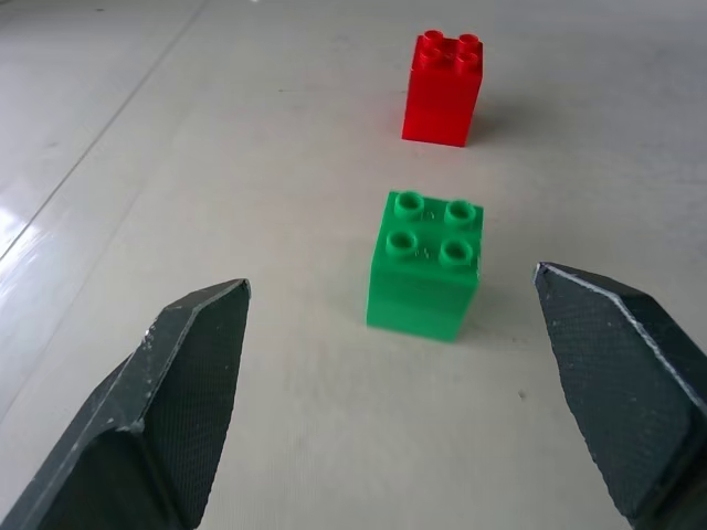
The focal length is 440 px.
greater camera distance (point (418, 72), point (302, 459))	Point (418, 72).
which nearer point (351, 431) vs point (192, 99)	Point (351, 431).
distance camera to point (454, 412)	0.131 m.
